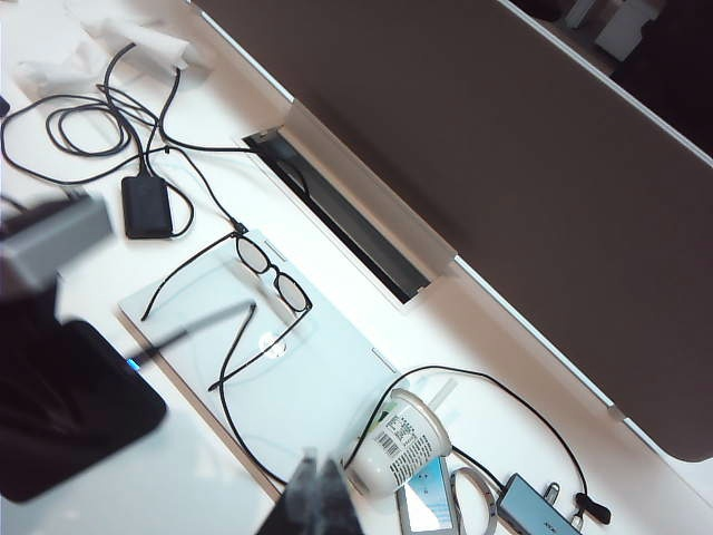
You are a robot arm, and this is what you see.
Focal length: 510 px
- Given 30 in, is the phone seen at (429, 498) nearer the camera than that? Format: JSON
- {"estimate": true}
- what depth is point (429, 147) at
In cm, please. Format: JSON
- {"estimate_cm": 73.8}
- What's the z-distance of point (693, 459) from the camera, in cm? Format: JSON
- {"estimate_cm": 68.1}
